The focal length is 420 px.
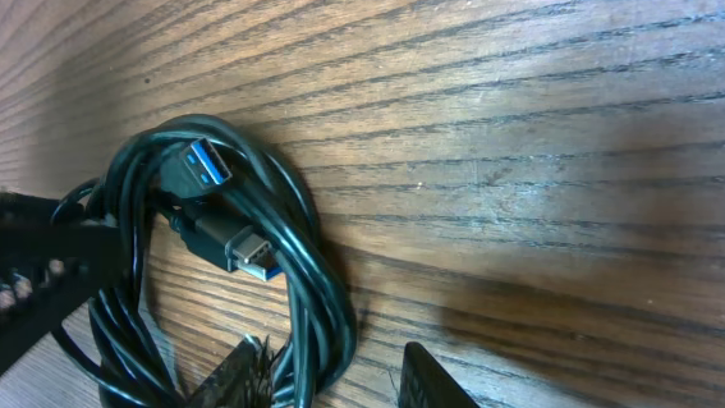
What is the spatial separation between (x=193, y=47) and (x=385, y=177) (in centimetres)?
8.5

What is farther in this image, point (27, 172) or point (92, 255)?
point (27, 172)

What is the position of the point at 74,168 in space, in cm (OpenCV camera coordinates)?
(-13.6, -1.7, 18.8)

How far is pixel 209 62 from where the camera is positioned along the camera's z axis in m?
0.137

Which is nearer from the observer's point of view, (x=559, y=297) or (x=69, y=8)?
(x=559, y=297)

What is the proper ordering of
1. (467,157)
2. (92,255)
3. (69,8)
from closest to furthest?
(467,157)
(92,255)
(69,8)

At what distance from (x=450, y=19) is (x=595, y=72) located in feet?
0.109

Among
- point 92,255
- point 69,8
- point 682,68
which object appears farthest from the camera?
point 69,8

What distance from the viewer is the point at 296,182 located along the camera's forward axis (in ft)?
0.397

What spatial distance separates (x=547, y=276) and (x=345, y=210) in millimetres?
54

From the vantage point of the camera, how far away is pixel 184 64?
143 millimetres

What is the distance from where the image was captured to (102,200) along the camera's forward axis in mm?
153

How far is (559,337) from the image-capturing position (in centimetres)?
9.4

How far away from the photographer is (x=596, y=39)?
3.34 inches

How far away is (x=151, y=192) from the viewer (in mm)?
148

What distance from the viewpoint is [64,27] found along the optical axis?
0.179 metres

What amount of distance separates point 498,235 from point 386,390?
55 millimetres

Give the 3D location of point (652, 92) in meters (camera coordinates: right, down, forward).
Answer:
(0.055, -0.021, 0.081)

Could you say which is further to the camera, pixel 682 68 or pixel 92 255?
pixel 92 255

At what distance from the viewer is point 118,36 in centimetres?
16.0

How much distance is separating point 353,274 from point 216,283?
0.193 feet

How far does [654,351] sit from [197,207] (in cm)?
12.1

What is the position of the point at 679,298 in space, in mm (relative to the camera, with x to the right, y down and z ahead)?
(62, 18, 83)
